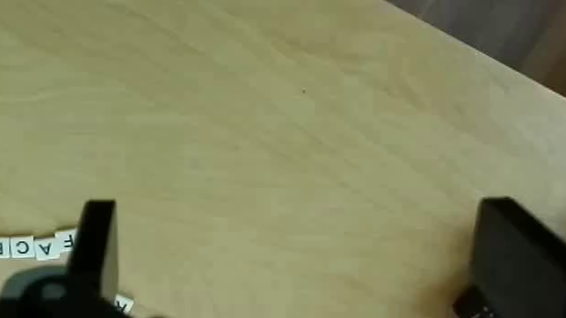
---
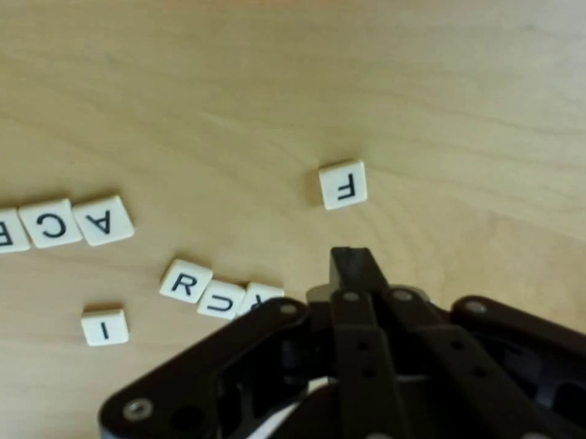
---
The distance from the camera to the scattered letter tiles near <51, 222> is one hundred seventy millimetres.
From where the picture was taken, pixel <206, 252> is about one hundred ninety-eight millimetres away.
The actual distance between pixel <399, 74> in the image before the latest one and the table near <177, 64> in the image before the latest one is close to one hundred seventy-three millimetres.
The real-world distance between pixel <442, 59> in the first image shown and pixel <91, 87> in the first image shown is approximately two hundred seventy-two millimetres.
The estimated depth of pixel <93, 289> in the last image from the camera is one hundred ninety-six millimetres.
